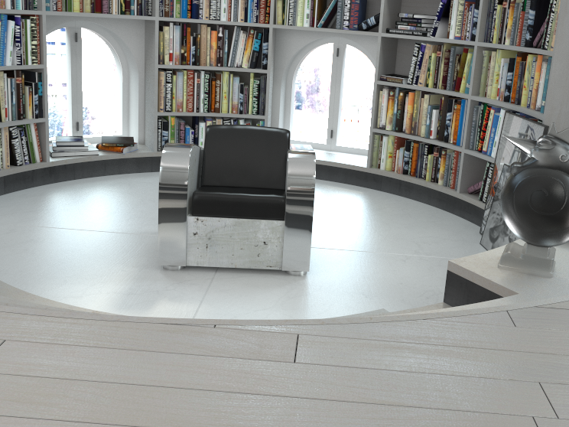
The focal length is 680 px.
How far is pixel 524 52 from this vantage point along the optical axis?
14.5 ft

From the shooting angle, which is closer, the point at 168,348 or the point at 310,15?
the point at 168,348

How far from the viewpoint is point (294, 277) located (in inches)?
147

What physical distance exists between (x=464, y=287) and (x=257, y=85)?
3.63 metres

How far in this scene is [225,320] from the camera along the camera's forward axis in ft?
5.32

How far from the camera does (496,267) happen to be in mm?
2548

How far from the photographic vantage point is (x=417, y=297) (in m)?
3.55

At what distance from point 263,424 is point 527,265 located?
62.0 inches

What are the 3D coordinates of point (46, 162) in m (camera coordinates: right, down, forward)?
(-1.79, -0.39, 5.18)

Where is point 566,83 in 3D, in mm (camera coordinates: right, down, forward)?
(1643, -755, 3846)

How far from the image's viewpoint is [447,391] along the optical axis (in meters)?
1.36

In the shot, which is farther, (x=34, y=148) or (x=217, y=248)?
(x=34, y=148)

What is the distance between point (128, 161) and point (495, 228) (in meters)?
3.03

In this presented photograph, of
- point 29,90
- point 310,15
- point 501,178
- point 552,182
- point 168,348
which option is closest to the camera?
point 168,348

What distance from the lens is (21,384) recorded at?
132 centimetres

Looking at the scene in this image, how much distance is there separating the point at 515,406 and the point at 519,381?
0.34 feet

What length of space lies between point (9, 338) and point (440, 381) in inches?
36.0

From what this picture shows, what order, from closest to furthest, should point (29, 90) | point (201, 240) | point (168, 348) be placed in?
point (168, 348), point (201, 240), point (29, 90)

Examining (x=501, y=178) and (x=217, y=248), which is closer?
(x=217, y=248)

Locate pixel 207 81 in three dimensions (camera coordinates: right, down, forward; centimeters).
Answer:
(-65, -112, 572)

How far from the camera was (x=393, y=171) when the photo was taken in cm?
556

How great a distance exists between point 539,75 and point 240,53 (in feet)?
8.38

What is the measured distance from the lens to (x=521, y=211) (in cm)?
239
